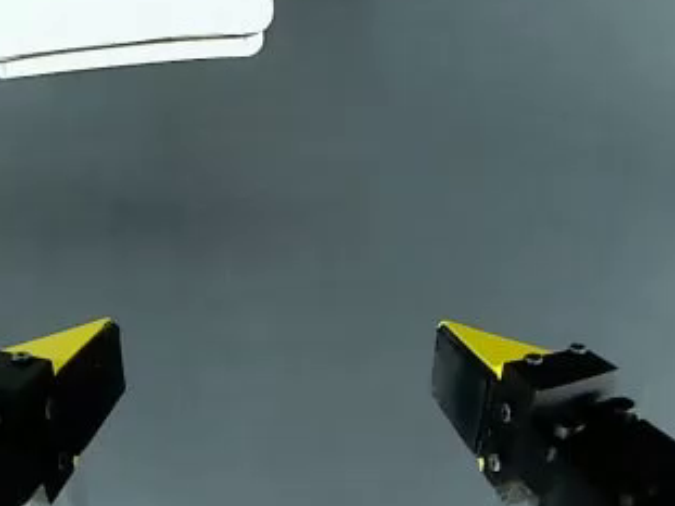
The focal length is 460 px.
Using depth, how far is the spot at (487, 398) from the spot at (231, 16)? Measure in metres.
My estimate is 0.227 m.
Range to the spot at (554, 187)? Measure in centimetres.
Its depth is about 33.8 cm.
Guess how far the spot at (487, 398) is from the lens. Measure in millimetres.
Estimated at 94 mm.
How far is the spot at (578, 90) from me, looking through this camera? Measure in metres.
Maybe 0.325 m.
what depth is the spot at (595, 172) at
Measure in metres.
That's 0.342 m.
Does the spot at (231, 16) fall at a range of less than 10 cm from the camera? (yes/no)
no
